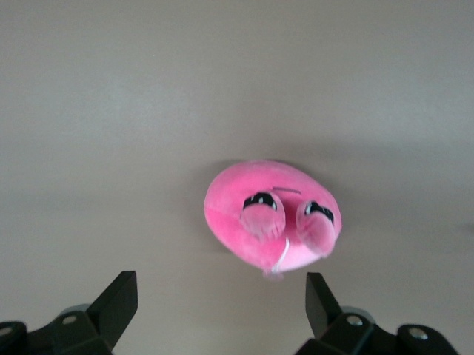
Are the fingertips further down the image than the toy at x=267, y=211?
Yes.
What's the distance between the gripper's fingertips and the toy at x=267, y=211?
Estimated at 0.144 meters.
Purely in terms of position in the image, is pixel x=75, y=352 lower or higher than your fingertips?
Pixel x=75, y=352 is lower in the image.
